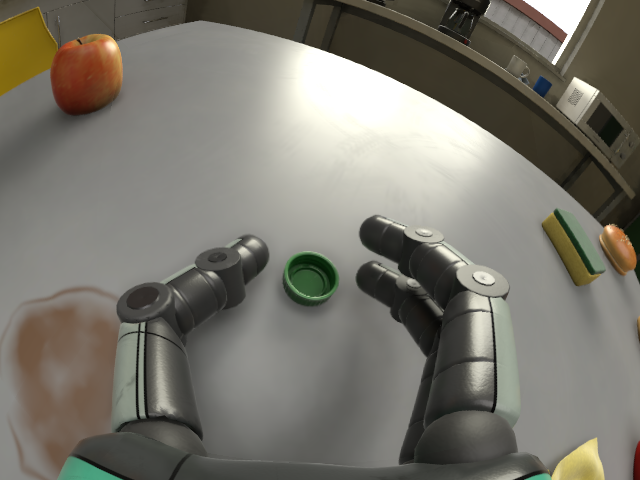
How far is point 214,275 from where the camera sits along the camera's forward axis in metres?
0.10

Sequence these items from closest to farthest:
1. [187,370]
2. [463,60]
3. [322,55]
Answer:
1. [187,370]
2. [322,55]
3. [463,60]

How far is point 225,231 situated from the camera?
150mm

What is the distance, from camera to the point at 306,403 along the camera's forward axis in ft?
0.35

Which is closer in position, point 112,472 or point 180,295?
point 112,472

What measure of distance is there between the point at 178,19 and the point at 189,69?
1914 millimetres

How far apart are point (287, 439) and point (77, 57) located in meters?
0.29

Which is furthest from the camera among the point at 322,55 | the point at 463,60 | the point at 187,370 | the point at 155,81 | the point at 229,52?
the point at 463,60

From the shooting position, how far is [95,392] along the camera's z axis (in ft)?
0.26

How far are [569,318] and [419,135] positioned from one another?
262 millimetres

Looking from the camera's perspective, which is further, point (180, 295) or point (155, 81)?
point (155, 81)

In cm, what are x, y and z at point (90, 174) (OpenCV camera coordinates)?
(-15.4, -4.4, 14.4)

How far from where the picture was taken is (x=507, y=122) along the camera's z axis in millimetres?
1558

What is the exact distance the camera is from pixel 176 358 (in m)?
0.06

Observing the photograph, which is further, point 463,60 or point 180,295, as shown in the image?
point 463,60

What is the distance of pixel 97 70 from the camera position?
0.15 meters

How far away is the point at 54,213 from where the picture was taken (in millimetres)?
119

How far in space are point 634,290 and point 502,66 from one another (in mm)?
1661

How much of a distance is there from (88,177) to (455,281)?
0.691ft

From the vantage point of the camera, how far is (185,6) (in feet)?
4.42

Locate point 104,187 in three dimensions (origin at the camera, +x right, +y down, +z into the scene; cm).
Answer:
(-13.6, -3.3, 14.1)

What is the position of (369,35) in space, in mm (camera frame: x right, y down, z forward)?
(327, -1351, 1522)

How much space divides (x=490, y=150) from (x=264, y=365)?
1.446 feet
